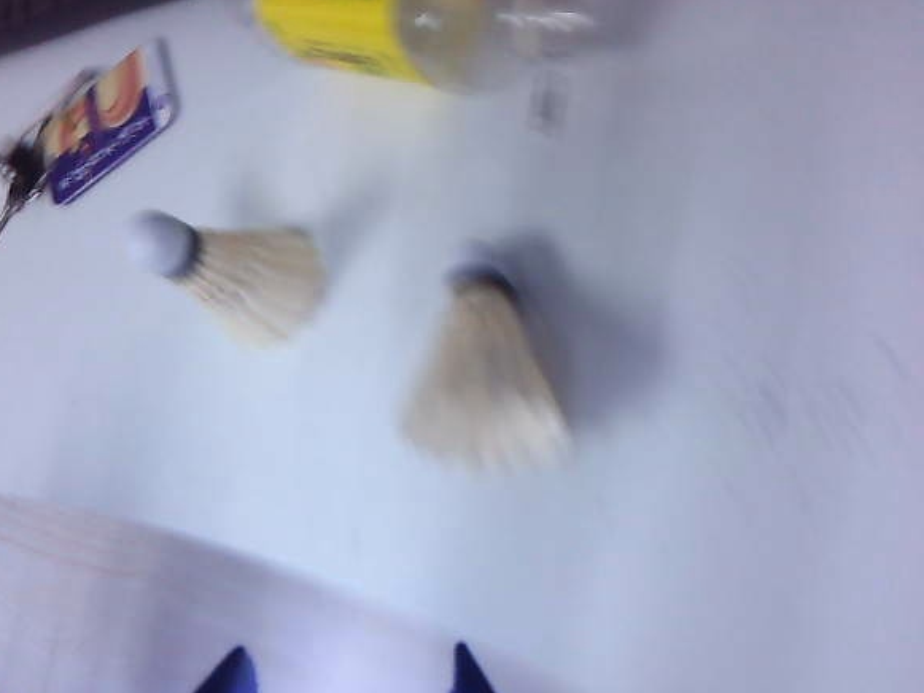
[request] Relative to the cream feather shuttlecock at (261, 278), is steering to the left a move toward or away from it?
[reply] toward
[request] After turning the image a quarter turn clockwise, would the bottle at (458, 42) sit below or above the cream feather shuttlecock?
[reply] below
